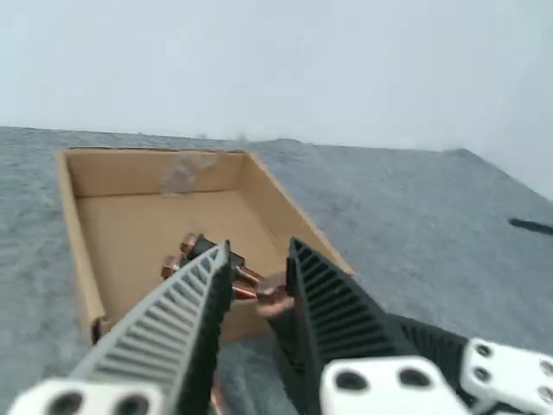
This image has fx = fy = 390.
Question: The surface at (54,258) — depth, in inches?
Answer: approximately 9 inches

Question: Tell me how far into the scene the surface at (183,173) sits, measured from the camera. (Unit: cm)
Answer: approximately 31 centimeters

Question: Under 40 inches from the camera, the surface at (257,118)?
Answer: yes

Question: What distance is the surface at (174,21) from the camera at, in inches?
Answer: approximately 14 inches

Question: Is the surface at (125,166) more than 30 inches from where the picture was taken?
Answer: no

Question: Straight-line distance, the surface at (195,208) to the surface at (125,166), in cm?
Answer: approximately 6 centimeters

